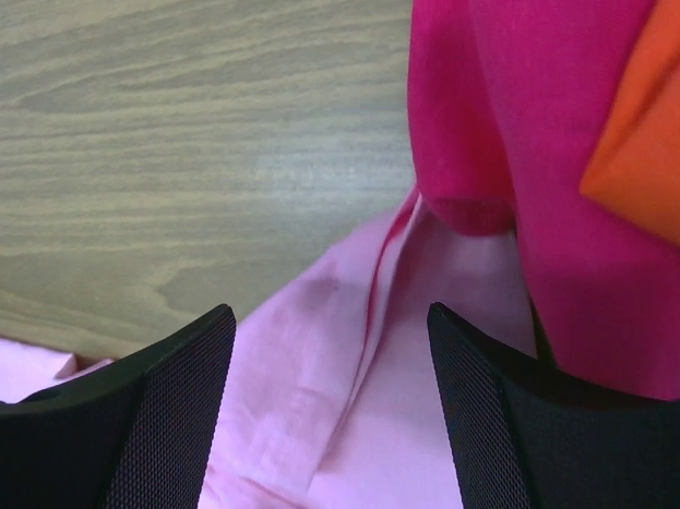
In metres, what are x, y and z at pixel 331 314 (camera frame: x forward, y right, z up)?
(0.170, -0.003, -0.024)

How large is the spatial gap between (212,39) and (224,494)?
0.210 meters

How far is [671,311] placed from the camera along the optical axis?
7.4 centimetres

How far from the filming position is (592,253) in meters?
0.074

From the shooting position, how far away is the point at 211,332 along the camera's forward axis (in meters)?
0.127

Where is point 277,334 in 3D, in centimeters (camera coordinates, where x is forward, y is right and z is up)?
(18.1, -2.6, -3.4)

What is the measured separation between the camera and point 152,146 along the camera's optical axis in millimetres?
197

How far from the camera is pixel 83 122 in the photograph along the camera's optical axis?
0.695 feet

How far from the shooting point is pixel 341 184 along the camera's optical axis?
6.43 inches

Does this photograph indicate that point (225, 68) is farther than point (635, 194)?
Yes

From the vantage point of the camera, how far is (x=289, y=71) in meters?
0.163

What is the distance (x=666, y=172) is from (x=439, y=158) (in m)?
0.052

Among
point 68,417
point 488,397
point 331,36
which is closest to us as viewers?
point 68,417

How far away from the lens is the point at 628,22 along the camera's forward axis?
66mm

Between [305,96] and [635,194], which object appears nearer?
[635,194]

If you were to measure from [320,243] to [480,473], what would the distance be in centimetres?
10.2

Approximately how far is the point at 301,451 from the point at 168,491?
0.091m

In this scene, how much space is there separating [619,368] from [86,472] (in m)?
0.097

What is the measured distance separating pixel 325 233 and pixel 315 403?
7.1 cm

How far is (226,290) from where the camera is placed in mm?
196

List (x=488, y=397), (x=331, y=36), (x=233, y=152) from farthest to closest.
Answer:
1. (x=233, y=152)
2. (x=331, y=36)
3. (x=488, y=397)

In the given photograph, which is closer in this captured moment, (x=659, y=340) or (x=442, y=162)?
(x=659, y=340)

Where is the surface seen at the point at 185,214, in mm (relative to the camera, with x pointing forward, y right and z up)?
(197, -71, 18)
